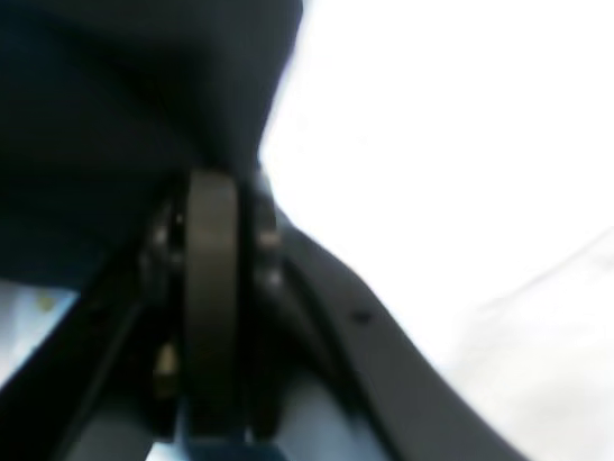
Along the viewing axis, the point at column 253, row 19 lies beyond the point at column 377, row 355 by 10.5 cm.
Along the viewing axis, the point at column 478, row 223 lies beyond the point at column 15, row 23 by 7.1 cm.
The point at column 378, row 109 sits 21.6 cm from the camera.
